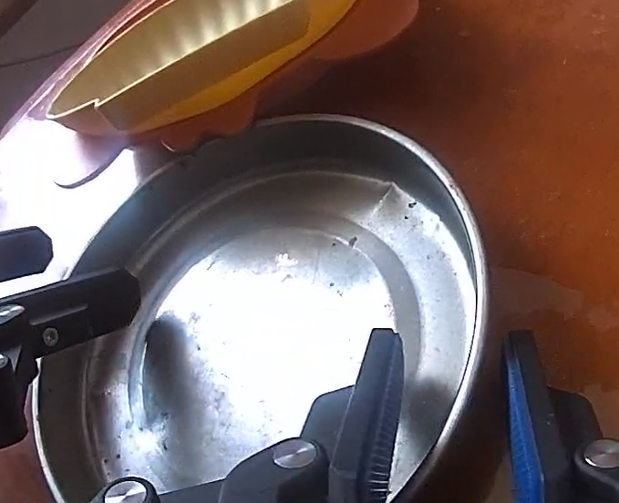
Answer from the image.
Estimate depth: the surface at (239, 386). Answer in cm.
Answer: Approximately 15.3 cm.
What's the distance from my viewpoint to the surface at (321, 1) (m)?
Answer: The camera is 0.165 m from the surface at (321, 1).
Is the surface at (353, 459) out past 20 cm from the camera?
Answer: No.
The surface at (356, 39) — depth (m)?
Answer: It's 0.177 m away.
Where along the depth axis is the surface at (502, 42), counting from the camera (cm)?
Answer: 19.1 cm.
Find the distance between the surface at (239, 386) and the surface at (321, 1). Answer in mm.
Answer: Roughly 118 mm in a straight line.
